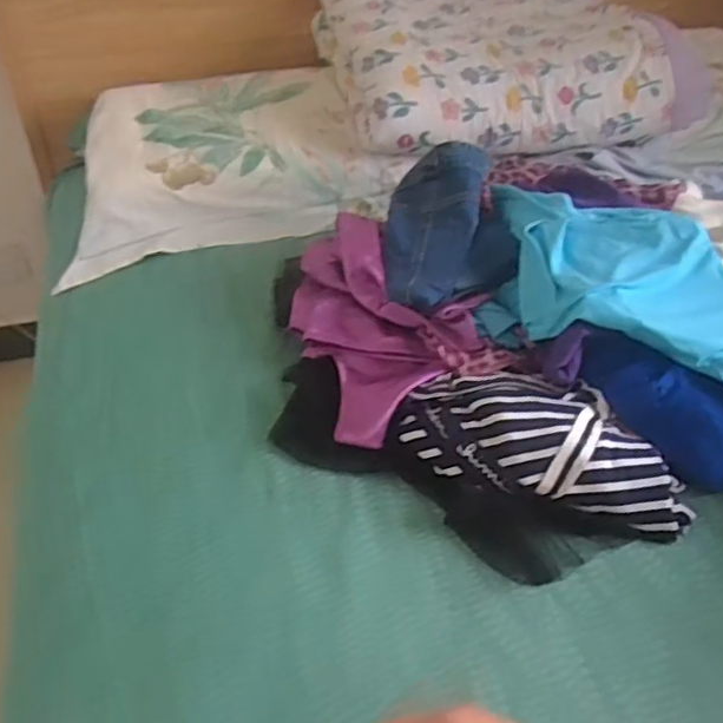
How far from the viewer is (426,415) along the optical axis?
69.8 cm

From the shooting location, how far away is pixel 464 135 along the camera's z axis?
1.07 metres

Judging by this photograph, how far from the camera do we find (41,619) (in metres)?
0.63

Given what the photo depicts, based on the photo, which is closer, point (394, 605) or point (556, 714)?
point (556, 714)

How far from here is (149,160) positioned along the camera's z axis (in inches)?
41.44

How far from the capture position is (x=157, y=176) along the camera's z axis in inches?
41.33

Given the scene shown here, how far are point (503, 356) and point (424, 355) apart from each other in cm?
8.3

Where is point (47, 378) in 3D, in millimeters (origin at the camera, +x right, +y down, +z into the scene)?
(-374, 19, 883)

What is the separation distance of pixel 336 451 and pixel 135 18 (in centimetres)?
96.1

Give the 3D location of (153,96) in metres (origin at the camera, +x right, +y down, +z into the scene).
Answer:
(-0.348, -0.446, 1.222)

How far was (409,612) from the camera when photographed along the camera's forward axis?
0.61m

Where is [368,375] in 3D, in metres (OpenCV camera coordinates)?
(0.008, 0.015, 0.774)

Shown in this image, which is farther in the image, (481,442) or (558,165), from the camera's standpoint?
(558,165)

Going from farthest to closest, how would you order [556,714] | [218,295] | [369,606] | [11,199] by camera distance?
[11,199], [218,295], [369,606], [556,714]

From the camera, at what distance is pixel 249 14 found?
4.207 ft

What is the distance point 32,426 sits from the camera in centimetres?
83.4

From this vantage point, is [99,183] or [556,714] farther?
[99,183]

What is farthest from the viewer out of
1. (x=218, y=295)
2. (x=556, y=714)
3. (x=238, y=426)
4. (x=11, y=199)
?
(x=11, y=199)

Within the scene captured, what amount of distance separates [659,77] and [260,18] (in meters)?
0.69

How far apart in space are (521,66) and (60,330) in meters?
0.76

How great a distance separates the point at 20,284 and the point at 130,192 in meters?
0.64

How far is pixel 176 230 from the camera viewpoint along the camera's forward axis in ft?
3.58

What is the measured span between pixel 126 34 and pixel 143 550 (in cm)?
99.8
